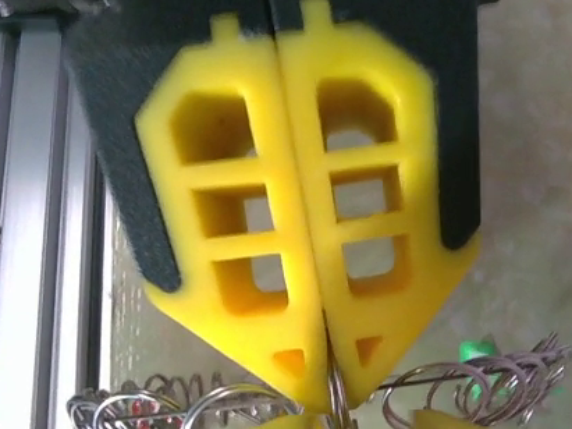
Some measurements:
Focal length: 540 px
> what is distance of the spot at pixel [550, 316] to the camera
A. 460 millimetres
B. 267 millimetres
B
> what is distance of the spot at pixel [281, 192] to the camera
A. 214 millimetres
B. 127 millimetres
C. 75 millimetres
C
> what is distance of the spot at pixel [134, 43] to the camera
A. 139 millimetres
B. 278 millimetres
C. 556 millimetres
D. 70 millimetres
D
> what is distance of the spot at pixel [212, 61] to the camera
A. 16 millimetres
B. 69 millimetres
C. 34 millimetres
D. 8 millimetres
B
